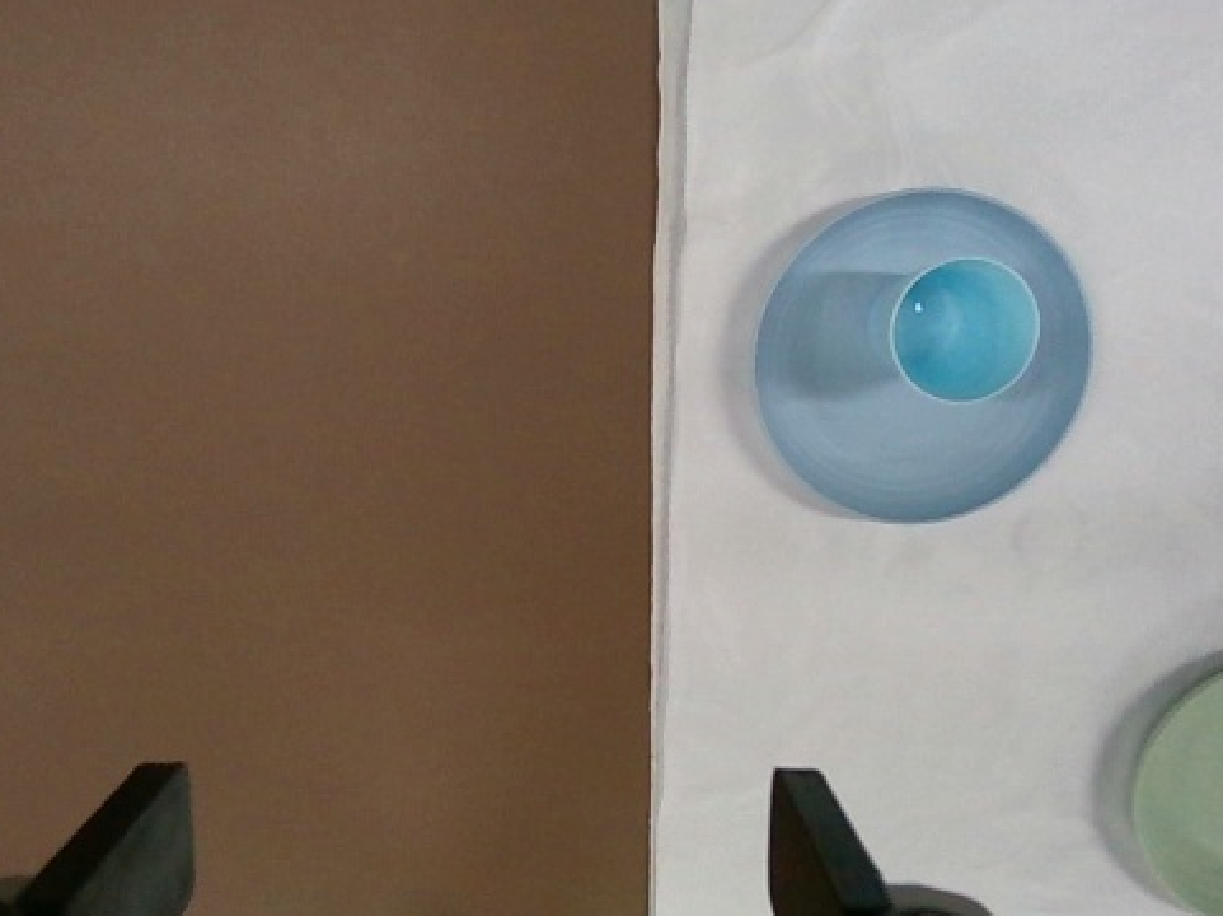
Input: Depth to the plate seen at [825, 380], please. Report lengths in centimetres. Just the number.
Output: 59.9
Input: Hey, how wide's the plate seen at [825, 380]? Report lengths in centimetres. Just the number.
Output: 19.8
Input: Calculate the distance from the plate seen at [825, 380] to the cup seen at [964, 329]. Report lengths in centimetres. Just the number.
Output: 8.4
